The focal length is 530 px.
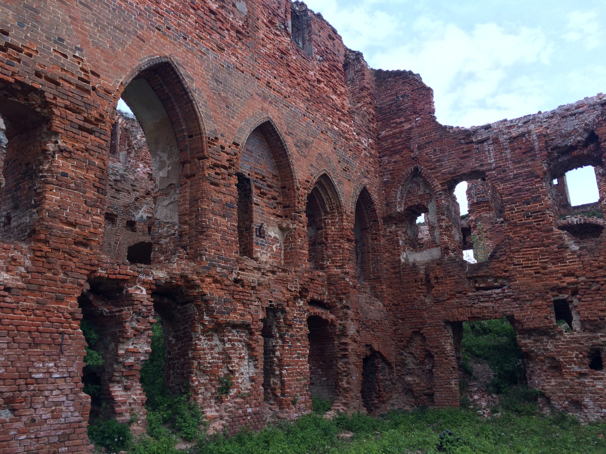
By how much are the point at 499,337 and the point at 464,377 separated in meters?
2.84

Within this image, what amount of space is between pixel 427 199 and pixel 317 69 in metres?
4.45

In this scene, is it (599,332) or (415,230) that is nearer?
(599,332)

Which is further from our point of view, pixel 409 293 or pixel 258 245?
pixel 409 293

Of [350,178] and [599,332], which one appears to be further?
[350,178]

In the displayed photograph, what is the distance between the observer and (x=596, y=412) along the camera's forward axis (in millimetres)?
10812

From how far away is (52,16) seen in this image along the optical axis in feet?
22.5

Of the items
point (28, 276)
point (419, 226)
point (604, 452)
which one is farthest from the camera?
point (419, 226)

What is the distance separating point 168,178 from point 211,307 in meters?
2.45

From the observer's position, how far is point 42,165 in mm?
6535

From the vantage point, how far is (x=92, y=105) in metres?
7.15

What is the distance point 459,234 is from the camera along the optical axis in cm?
1438

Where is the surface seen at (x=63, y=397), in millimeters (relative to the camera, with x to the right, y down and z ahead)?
(-2718, 1941, 6066)

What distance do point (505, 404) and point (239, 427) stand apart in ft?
21.4

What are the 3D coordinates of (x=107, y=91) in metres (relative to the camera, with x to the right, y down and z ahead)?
(-2.72, -1.89, 7.43)

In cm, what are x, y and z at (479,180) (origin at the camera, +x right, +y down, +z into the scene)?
(662, -175, 2006)

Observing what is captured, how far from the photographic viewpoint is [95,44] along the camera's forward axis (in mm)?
7418

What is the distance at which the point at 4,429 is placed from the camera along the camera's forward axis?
5.52 metres

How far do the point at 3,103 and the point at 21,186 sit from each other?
103 centimetres

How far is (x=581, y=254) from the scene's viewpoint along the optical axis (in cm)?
1170

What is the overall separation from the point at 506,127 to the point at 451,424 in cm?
723

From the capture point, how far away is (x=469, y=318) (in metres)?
12.7

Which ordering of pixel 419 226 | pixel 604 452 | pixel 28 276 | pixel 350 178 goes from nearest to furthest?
pixel 28 276 < pixel 604 452 < pixel 350 178 < pixel 419 226
